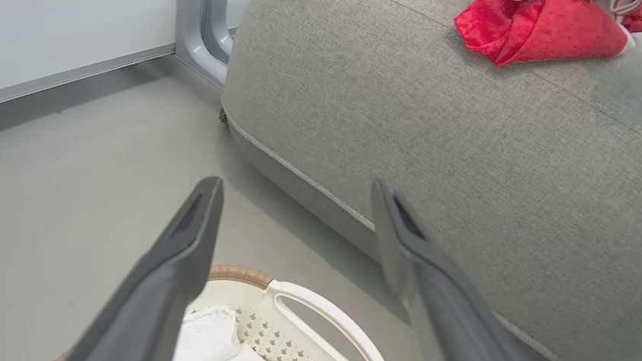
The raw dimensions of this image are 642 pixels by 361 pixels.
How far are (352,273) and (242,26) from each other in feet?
1.127

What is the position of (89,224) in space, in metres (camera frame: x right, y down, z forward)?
(-0.281, 0.054, 0.428)

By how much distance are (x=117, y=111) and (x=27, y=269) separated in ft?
0.957

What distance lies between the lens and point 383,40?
335 millimetres

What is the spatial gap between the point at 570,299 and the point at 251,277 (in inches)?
10.94

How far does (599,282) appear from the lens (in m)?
0.323

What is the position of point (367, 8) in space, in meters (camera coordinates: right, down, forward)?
(0.043, -0.158, 0.338)

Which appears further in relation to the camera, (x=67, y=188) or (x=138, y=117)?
(x=138, y=117)

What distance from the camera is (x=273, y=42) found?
0.383 metres

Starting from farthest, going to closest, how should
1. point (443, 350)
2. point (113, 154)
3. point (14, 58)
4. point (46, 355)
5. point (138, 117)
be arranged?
1. point (138, 117)
2. point (113, 154)
3. point (14, 58)
4. point (46, 355)
5. point (443, 350)

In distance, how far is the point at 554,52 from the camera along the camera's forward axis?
0.298 m

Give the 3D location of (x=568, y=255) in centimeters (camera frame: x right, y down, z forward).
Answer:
(20.6, 6.2, 32.5)

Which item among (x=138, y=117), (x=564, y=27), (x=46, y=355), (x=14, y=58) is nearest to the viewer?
(x=564, y=27)

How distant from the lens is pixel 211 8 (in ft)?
2.099

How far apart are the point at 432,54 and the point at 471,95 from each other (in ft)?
0.158

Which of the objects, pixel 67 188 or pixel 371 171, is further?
pixel 67 188

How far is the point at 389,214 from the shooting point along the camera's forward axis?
9.3 cm

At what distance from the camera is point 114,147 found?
52.0 cm

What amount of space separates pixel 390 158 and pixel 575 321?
8.60 inches

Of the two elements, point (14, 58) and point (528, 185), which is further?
point (14, 58)

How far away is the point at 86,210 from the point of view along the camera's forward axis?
0.438m

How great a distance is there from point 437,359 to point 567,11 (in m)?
0.319

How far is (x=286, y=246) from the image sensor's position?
50.5 centimetres
